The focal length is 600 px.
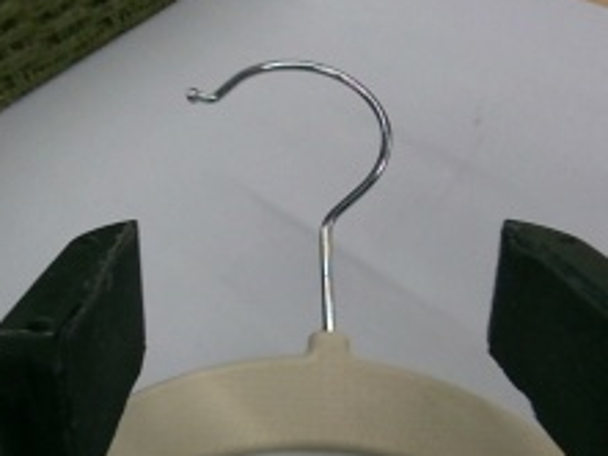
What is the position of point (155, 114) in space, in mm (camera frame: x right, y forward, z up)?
(-65, 258, 50)

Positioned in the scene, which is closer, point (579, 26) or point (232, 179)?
point (232, 179)

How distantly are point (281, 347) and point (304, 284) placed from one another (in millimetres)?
24

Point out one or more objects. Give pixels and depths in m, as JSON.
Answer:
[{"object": "hook", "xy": [386, 141], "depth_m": 0.230}]

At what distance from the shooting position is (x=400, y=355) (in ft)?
0.594

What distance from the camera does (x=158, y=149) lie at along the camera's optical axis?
0.800 ft

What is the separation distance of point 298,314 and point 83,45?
18.1 cm

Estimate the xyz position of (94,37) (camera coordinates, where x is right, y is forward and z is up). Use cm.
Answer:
(-10.2, 28.5, 9.4)

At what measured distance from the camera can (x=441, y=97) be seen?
0.814 feet

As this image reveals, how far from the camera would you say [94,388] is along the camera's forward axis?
0.076 m

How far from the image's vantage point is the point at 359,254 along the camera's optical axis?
20.5cm

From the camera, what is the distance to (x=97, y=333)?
7.8cm

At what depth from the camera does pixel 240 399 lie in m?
0.107

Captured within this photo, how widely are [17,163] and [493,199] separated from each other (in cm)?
19.2

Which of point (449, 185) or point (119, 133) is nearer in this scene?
point (449, 185)

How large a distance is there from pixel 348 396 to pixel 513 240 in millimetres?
39

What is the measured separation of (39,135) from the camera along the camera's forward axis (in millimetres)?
256

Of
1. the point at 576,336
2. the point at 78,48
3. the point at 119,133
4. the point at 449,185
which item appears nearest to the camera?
the point at 576,336
